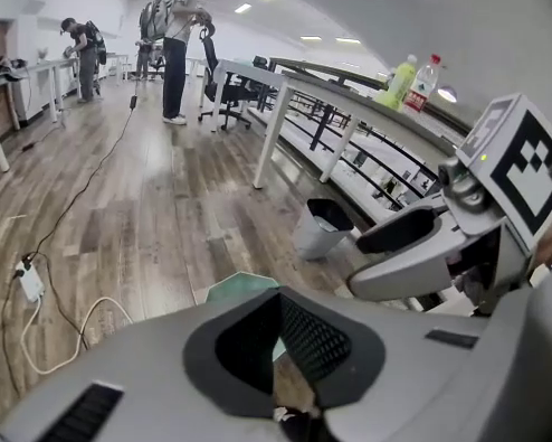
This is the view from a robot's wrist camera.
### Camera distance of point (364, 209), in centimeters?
Close to 128.7 centimeters.

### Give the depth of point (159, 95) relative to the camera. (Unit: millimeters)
About 2052 millimeters from the camera.

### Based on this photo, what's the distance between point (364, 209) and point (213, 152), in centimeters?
Straight line: 132.9 centimeters.

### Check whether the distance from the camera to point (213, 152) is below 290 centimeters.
Yes

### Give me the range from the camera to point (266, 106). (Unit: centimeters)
Point (266, 106) sits about 266.3 centimeters away.

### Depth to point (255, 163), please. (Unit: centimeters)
The camera is 136.0 centimeters from point (255, 163).

